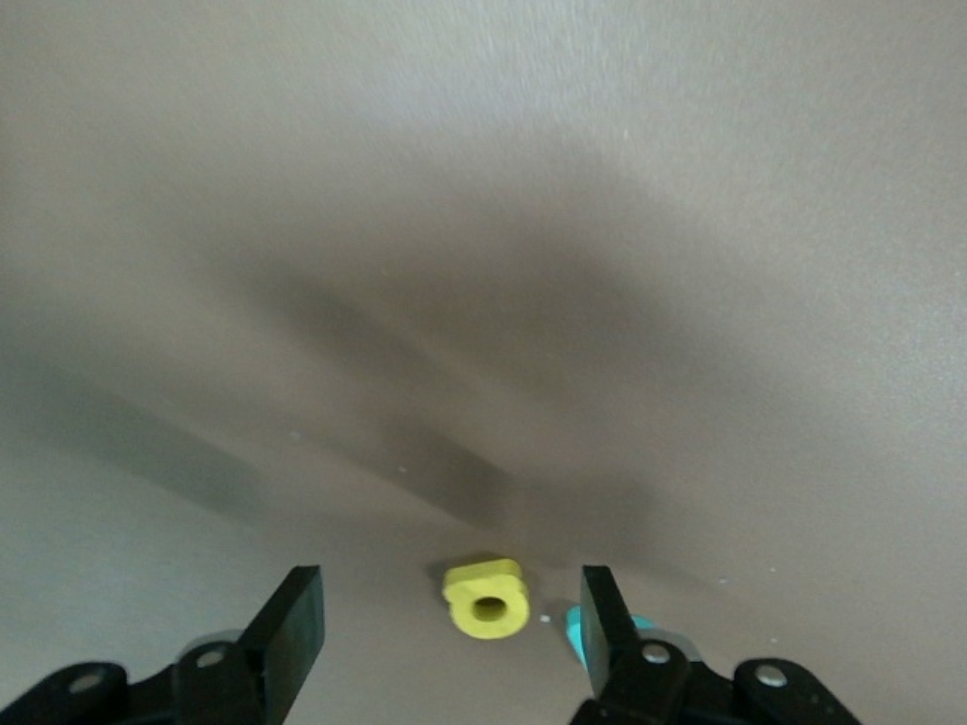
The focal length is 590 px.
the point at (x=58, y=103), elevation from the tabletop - 0.0 cm
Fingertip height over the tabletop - 2.0 cm
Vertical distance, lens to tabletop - 15.1 cm
